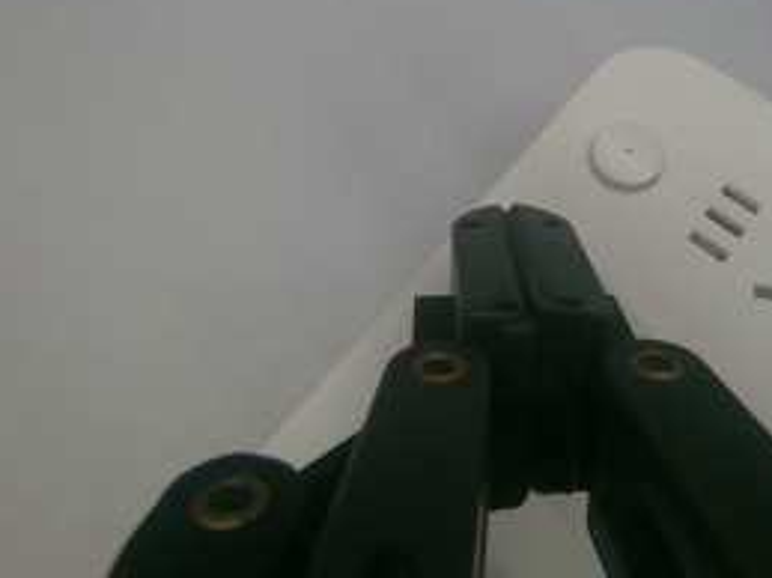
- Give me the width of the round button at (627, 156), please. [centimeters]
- Measured across, the round button at (627, 156) comes to 1.4 cm.
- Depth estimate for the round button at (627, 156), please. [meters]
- In camera coordinates, the round button at (627, 156) has a depth of 0.127 m.
